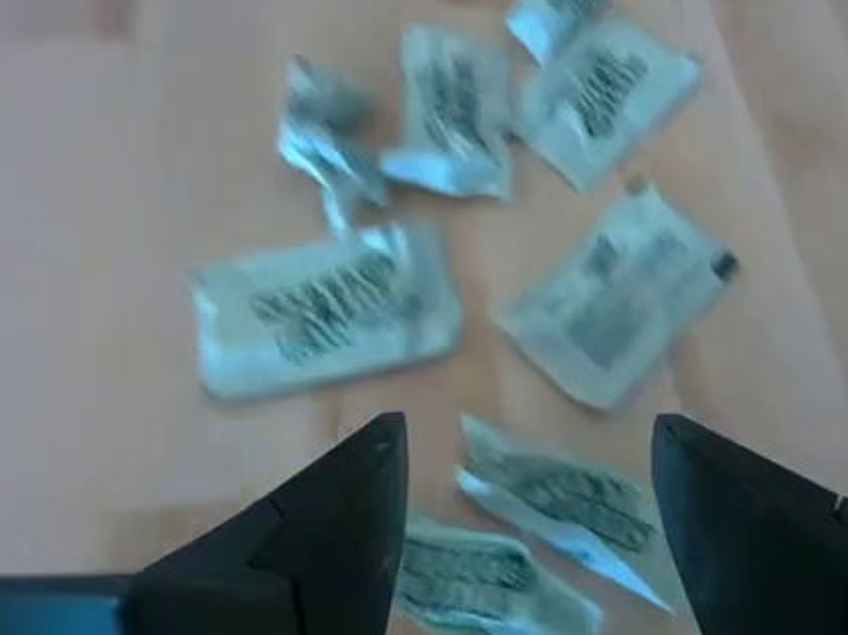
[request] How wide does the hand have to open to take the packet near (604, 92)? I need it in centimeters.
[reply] Roughly 3.6 cm.
